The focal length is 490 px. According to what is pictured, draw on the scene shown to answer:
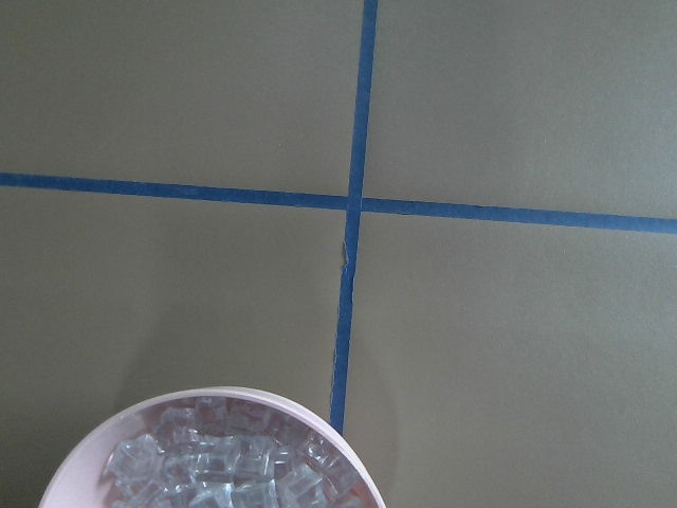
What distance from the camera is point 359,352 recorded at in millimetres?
355

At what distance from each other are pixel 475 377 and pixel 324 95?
0.761 ft

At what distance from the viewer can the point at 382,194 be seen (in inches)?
14.03

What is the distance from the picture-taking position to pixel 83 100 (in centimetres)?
36.8

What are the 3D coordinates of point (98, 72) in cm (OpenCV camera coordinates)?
(-18.1, -13.6, 36.8)

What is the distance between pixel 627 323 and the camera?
13.65 inches

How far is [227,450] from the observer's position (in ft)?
1.00

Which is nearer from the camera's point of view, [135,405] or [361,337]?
[135,405]

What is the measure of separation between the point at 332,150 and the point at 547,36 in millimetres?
175

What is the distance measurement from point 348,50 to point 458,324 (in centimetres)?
21.5

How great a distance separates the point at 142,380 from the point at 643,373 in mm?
362

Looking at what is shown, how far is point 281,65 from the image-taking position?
1.185 ft

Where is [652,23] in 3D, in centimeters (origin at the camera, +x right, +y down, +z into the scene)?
(22.5, -16.5, 35.0)

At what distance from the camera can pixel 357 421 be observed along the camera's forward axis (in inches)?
13.92

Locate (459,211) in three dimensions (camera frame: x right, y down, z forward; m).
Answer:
(0.087, -0.030, 0.354)

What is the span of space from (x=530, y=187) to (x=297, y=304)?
0.616ft

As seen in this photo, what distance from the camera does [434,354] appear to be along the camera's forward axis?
0.35 metres

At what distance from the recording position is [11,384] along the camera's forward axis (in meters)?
0.37

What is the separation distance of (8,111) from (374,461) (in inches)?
14.92

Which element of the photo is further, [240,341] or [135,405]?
[240,341]
